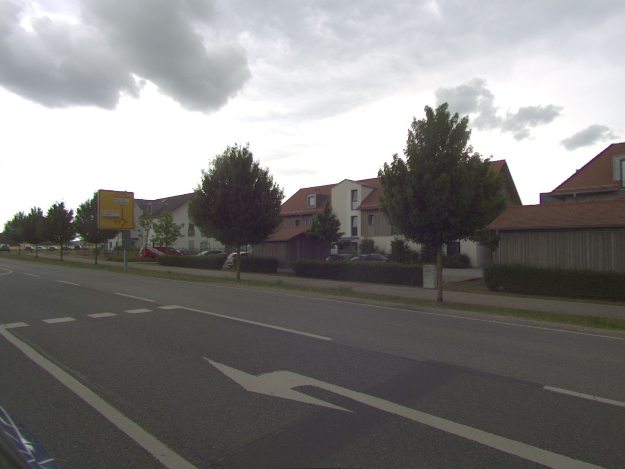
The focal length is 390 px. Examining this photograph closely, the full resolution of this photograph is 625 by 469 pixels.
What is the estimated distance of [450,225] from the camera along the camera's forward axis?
41.1ft

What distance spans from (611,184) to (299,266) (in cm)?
2277

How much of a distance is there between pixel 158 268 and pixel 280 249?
1565 cm

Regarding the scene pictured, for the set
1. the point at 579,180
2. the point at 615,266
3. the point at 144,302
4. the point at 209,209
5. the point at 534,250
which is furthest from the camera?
the point at 579,180

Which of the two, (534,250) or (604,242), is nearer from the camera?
(604,242)

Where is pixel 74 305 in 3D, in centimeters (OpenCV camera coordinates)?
(-584, 169, 975)

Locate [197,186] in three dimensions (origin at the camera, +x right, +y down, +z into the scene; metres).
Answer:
(-5.93, -2.41, 20.22)

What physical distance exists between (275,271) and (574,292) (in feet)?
61.4

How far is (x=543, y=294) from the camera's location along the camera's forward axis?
16.4m

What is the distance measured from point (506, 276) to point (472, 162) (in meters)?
6.85

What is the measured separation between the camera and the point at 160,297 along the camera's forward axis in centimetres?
1158

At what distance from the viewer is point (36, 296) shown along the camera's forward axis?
37.3ft

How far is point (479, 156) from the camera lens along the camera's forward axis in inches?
479

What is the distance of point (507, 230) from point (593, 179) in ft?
54.0

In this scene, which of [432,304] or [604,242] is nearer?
[432,304]

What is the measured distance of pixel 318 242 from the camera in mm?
30691

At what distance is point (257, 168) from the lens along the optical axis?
2274cm

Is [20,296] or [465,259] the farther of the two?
[465,259]

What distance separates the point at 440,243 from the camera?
13.0 m

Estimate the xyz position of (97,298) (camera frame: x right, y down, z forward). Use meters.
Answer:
(-6.08, 1.76, 11.21)

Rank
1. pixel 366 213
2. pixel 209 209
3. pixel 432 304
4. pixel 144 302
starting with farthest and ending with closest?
pixel 366 213 → pixel 209 209 → pixel 432 304 → pixel 144 302

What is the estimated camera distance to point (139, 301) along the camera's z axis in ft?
34.4

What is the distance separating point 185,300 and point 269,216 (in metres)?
10.1
